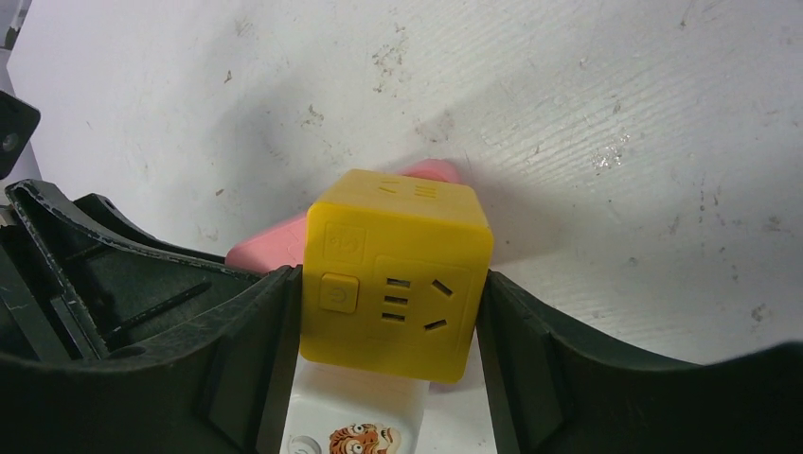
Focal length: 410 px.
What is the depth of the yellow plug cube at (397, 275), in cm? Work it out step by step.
Actual size: about 5.7 cm
Endpoints: (304, 261), (482, 288)
Size in the image = sqrt((482 - 304)^2 + (288 - 261)^2) = 180 px
Depth = focal length * actual size / size in the image = 410 * 5.7 / 180 = 13.0 cm
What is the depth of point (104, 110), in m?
0.445
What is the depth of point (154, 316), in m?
0.194
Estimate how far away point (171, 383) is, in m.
0.061
